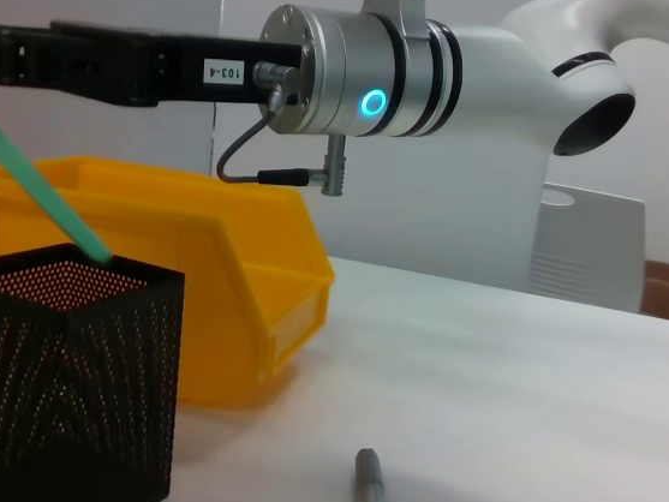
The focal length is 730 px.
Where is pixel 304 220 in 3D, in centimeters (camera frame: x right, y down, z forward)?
(-2.2, -2.2, 52.7)

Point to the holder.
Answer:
(57, 387)

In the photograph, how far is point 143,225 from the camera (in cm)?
41.5

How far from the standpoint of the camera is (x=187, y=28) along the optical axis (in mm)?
800

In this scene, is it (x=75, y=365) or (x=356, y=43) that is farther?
(x=356, y=43)

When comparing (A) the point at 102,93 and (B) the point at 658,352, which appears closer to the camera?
(A) the point at 102,93

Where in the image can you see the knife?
(25, 174)

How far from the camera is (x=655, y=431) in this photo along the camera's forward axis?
0.491 m

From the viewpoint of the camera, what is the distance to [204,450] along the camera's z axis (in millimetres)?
395

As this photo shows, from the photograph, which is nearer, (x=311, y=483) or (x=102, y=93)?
(x=102, y=93)

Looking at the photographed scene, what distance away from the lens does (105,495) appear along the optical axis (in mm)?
306

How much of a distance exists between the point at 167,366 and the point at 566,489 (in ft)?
0.747

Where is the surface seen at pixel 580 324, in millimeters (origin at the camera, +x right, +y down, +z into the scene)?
(231, 70, 702)

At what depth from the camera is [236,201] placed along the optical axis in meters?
0.534

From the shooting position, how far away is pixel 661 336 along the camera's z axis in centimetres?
69.7

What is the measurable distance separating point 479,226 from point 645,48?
5.764 feet

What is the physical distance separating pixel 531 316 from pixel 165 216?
42.1 centimetres

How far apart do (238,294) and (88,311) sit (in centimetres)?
14.4

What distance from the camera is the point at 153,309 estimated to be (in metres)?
0.306
